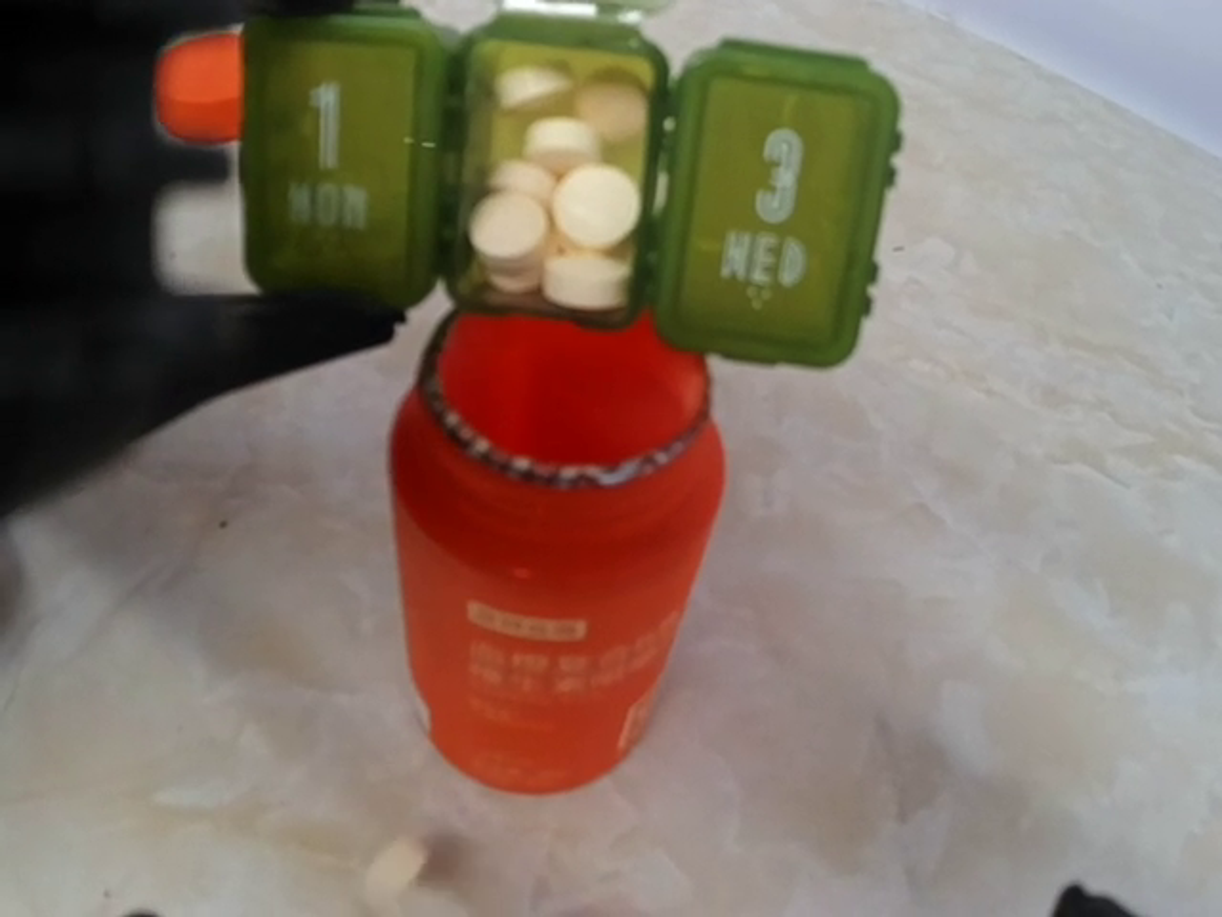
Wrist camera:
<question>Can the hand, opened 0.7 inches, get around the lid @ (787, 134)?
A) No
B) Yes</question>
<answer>A) No</answer>
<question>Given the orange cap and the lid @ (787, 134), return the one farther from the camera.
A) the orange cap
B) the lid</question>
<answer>A) the orange cap</answer>
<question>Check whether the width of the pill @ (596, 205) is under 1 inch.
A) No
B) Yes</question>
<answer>B) Yes</answer>
